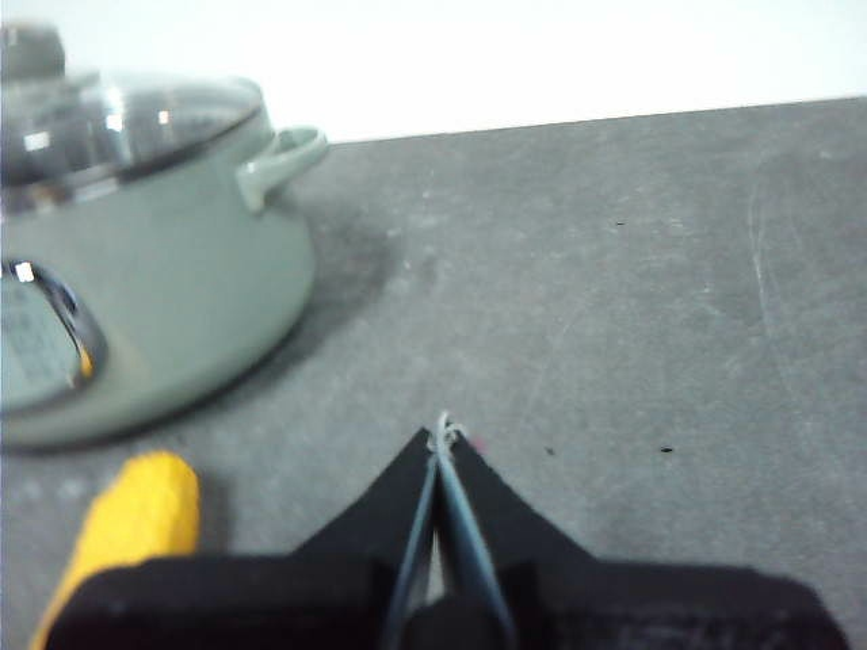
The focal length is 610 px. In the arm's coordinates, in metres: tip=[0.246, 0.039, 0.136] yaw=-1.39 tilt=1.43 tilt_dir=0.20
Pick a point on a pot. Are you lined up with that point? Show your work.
Pot: at (137, 290)
Going straight down, the gripper lands: below the image
Offset right in the image ≈ -0.148 m
Offset up in the image ≈ 0.156 m
Image right, in the arm's axes = (cos(yaw), sin(yaw)) = (cos(-1.39), sin(-1.39)) = (0.180, -0.984)
Image up, in the arm's axes = (-sin(yaw), cos(yaw)) = (0.984, 0.180)
Move = offset right × image right + offset up × image up = -0.148 × (0.180, -0.984) + 0.156 × (0.984, 0.180) = (0.127, 0.174) m
New position = tip + move = (0.246, 0.039) + (0.127, 0.174) = (0.373, 0.213) m
Distance to move = √(0.127² + 0.174²) = 0.215 m
Lined up (within 0.02 m)? 0.215 ≥ 0.02, so no
